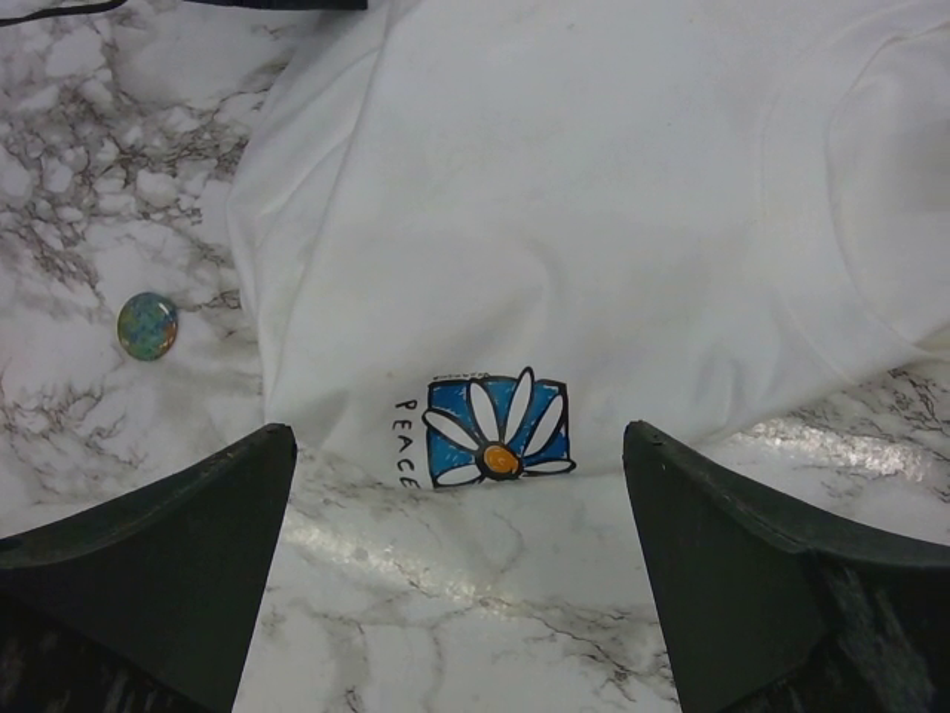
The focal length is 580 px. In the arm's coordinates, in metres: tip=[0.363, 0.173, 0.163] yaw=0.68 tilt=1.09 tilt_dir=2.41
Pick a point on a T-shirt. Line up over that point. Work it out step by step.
T-shirt: at (532, 226)
Spot straight below the gripper: (544, 453)
Error right in the picture ≈ 0.001 m
Error up in the picture ≈ 0.102 m
Picture right, in the arm's axes = (cos(yaw), sin(yaw)) = (cos(0.68), sin(0.68)) = (0.778, 0.629)
Picture up, in the arm's axes = (-sin(yaw), cos(yaw)) = (-0.629, 0.778)
Move = error right × picture right + error up × picture up = 0.001 × (0.778, 0.629) + 0.102 × (-0.629, 0.778) = (-0.063, 0.080) m
Target = tip + move = (0.363, 0.173) + (-0.063, 0.080) = (0.300, 0.253) m
Distance to move = √((-0.063)² + 0.080²) = 0.102 m
Already lined up (within 0.02 m)? 0.102 ≥ 0.02, so no
